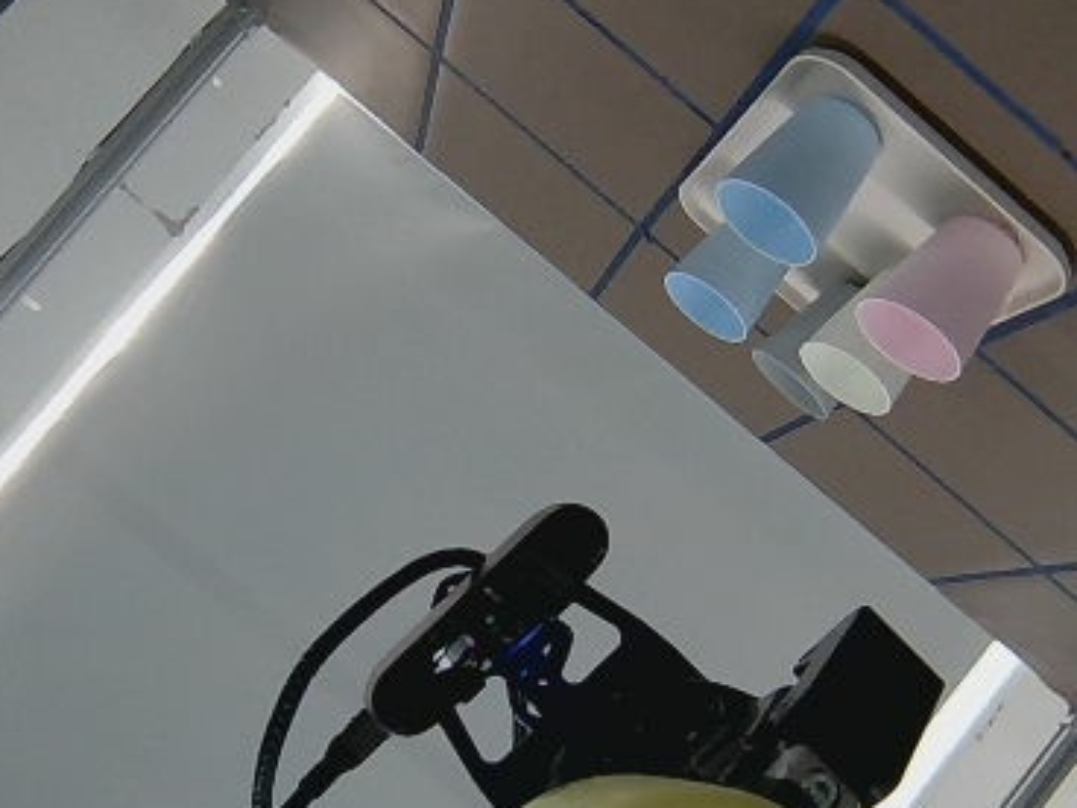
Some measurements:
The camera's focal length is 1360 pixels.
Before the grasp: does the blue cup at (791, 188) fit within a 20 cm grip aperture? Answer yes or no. yes
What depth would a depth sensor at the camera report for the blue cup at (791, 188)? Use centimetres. 82.6 cm.
